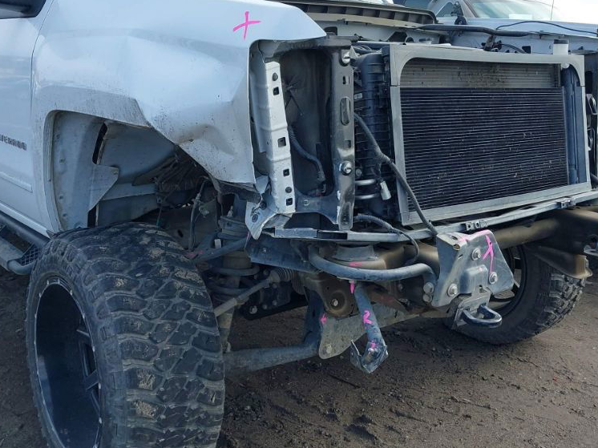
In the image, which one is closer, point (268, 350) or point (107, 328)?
point (107, 328)

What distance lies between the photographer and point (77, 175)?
2539 millimetres

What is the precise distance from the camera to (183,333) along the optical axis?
214 cm

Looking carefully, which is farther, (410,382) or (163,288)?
(410,382)

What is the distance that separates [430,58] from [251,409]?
5.77 ft

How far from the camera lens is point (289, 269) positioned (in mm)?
2257

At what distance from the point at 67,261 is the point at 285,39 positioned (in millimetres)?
1173

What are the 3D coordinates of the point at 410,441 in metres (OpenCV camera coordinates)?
(0.47, 0.92, 2.79)

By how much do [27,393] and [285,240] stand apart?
5.69ft

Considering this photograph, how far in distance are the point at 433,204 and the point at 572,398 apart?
1.61 meters

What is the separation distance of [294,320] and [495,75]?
2.05 m

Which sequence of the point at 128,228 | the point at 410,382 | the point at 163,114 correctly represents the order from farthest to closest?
the point at 410,382
the point at 128,228
the point at 163,114

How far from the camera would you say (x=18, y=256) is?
3.23 meters

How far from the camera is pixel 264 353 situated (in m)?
2.56

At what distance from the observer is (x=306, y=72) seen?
1.90 metres

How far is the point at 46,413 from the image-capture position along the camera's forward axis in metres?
2.48

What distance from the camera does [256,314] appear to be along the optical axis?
2791 millimetres

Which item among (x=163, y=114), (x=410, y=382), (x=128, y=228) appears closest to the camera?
(x=163, y=114)

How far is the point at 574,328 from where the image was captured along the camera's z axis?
402 centimetres

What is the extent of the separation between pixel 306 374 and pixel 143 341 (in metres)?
1.39

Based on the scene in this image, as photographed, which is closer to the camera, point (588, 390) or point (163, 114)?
point (163, 114)

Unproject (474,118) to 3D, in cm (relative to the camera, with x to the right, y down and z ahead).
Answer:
(64, -39, 235)

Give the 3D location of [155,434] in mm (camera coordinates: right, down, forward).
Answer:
(-455, 667, 2058)
